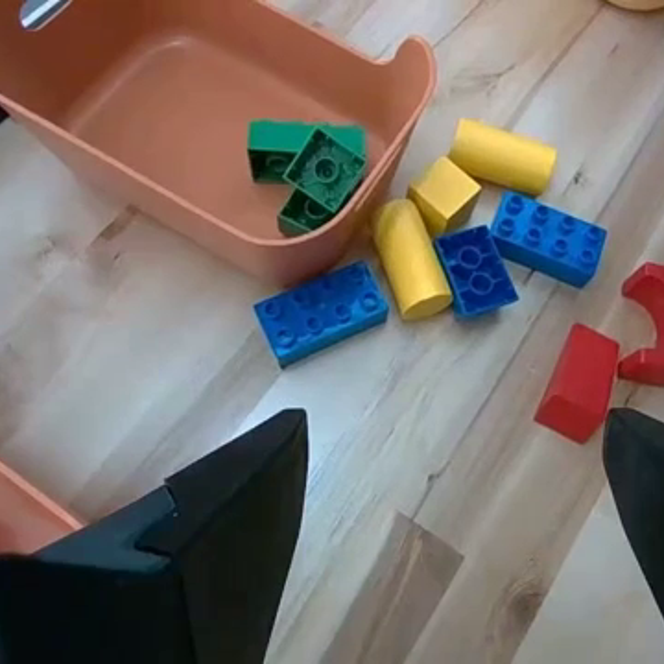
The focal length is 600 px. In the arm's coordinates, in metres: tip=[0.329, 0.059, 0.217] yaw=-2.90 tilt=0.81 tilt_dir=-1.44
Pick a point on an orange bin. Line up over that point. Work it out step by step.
Orange bin: at (157, 111)
Spot straight below the gripper: (374, 559)
Offset right in the image ~ -0.139 m
Offset up in the image ~ 0.252 m
Image right, in the arm's axes = (cos(yaw), sin(yaw)) = (cos(-2.90), sin(-2.90)) = (-0.971, -0.239)
Image up, in the arm's axes = (-sin(yaw), cos(yaw)) = (0.239, -0.971)
Move = offset right * image right + offset up * image up = -0.139 * (-0.971, -0.239) + 0.252 * (0.239, -0.971) = (0.195, -0.211) m
Target = tip + move = (0.329, 0.059) + (0.195, -0.211) = (0.524, -0.152) m
Distance to move = sqrt(0.195**2 + (-0.211)**2) = 0.287 m
Lined up before the move (within 0.02 m)? 0.287 >= 0.02, so no
